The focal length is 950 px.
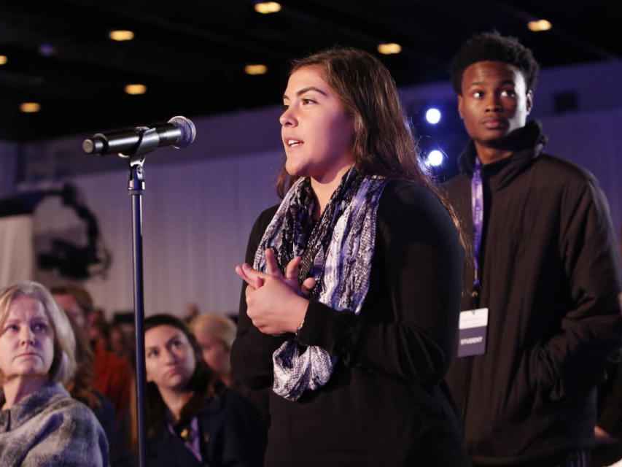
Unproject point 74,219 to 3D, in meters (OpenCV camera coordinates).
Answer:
(-2.79, -0.17, 11.16)

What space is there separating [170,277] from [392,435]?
9.10 meters

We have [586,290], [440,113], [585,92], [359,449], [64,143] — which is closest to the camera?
[359,449]

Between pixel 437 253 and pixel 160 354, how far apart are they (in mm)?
2189

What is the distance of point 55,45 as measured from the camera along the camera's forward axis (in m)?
8.20

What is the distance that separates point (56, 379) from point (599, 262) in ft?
5.13

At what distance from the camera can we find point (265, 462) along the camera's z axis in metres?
1.78

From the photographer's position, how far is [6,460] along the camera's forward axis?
8.41 feet

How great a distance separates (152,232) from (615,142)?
5.18 m

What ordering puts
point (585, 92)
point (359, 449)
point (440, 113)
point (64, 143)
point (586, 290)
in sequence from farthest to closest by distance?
point (64, 143) → point (585, 92) → point (440, 113) → point (586, 290) → point (359, 449)

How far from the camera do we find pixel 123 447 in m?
3.92

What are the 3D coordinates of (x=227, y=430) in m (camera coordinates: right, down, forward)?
(-0.30, 0.71, 3.42)

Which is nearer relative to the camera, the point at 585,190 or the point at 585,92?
the point at 585,190

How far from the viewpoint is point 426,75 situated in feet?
31.0

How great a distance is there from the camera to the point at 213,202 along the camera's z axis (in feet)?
33.8

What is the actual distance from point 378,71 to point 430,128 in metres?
1.83

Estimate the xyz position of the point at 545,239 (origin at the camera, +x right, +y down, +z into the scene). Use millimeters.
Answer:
(606, 16, 2452)

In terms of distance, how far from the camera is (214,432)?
136 inches

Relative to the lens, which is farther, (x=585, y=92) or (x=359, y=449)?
(x=585, y=92)

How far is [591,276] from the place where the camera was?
2.40 m

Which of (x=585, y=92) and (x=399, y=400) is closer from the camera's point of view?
(x=399, y=400)

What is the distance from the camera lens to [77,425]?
8.48ft

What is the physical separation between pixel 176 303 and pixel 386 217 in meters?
8.98
